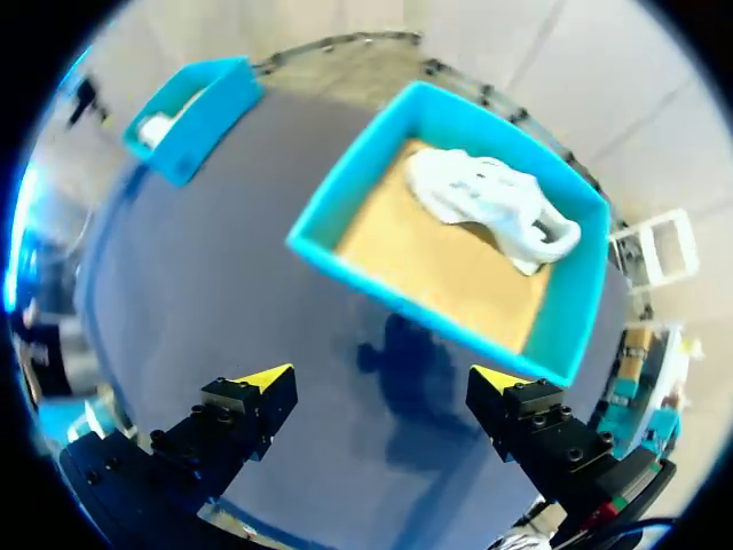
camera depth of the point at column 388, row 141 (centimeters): 31.3
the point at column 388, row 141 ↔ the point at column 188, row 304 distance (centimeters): 45.3
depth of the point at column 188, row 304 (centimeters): 34.6
